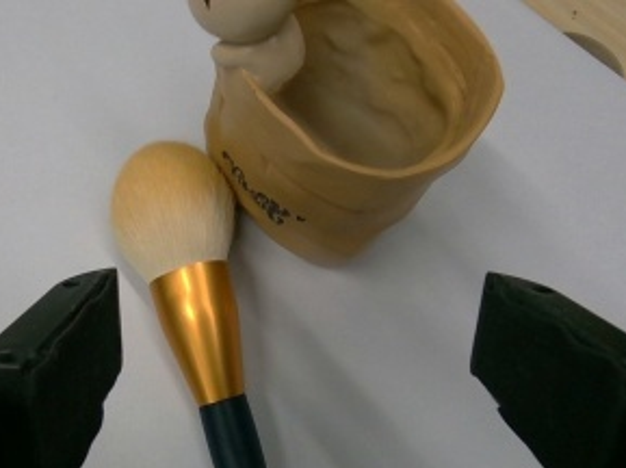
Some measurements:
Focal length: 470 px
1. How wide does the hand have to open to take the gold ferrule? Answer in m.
About 0.023 m
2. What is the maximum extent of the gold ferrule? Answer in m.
About 0.045 m
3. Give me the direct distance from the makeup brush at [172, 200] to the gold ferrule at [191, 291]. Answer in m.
About 0.031 m
